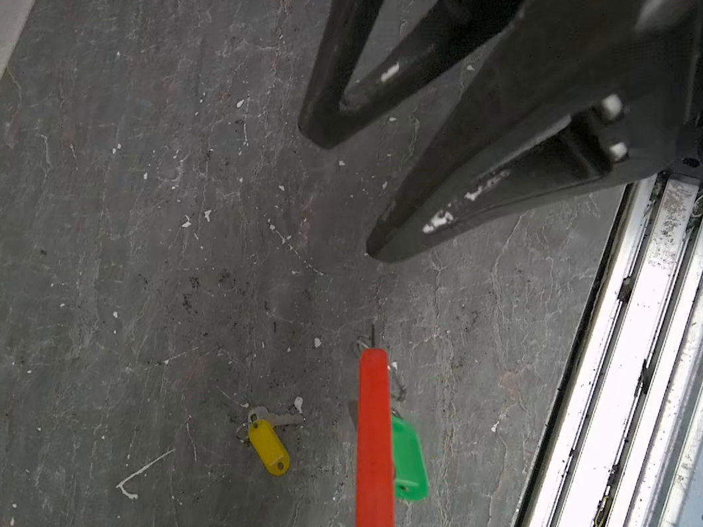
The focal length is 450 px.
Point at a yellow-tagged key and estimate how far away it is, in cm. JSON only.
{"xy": [264, 438], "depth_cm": 38.5}
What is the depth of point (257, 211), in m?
0.427
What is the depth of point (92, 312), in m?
0.456
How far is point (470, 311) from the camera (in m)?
0.363
